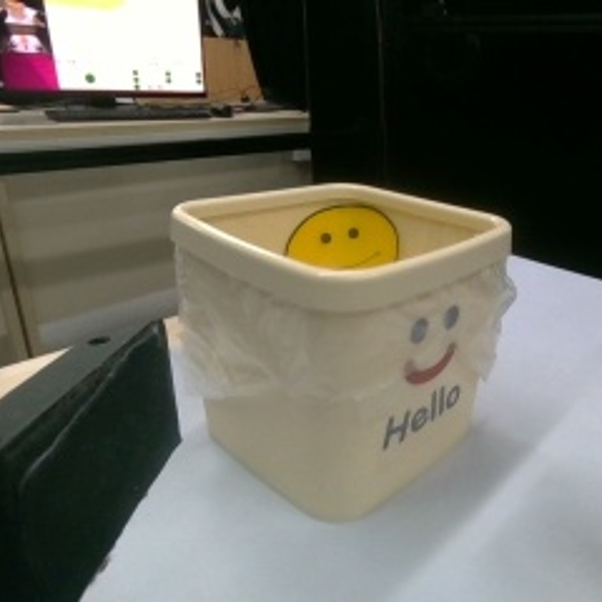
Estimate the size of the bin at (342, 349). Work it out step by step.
Physical size: about 18.3 cm
Edge pixels: (188, 365), (495, 337)
Apparent size = sqrt((495 - 188)^2 + (365 - 337)^2) = 308 px
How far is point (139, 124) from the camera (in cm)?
144.6
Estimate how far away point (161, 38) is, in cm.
165.7
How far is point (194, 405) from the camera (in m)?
0.387
